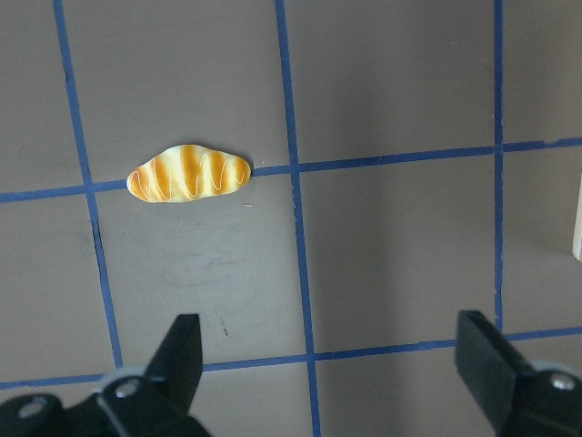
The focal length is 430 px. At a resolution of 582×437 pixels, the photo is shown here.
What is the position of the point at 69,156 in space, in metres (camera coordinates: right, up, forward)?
(-0.259, 0.069, 0.480)

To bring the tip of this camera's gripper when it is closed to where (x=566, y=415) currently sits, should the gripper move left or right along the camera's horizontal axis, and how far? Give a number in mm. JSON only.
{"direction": "right", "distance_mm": 44}

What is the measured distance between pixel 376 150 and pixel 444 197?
9.8 centimetres

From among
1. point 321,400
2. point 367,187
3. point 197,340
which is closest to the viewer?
point 197,340

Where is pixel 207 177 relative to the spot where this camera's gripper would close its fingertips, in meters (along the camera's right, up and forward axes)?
(-0.111, 0.082, 0.307)

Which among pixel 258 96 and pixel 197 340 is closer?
pixel 197 340

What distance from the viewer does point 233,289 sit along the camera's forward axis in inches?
20.26

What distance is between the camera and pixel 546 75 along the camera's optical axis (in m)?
0.476

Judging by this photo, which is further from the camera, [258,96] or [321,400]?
[321,400]

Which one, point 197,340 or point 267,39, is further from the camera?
point 267,39

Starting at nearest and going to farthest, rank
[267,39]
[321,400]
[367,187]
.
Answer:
1. [267,39]
2. [367,187]
3. [321,400]

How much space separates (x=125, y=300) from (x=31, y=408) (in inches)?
17.88

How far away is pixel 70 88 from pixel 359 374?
1.570 feet

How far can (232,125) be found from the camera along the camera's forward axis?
1.569 ft

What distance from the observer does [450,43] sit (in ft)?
1.535

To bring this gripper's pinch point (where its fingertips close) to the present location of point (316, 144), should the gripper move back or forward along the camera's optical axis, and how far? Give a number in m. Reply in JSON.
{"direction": "forward", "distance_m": 0.325}

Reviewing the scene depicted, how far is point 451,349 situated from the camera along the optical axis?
0.536 metres

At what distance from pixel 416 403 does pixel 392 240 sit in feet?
0.722

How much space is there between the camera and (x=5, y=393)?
0.532 meters

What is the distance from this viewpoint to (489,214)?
1.655 ft

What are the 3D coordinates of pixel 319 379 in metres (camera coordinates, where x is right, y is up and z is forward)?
(0.027, -0.205, 0.539)

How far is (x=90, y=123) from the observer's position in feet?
1.556

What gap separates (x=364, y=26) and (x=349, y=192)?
182mm

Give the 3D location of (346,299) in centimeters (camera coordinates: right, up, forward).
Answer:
(5.9, -10.0, 52.0)

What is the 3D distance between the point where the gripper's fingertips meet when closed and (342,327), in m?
0.383

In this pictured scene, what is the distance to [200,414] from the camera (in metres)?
0.544

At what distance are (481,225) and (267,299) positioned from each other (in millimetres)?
271
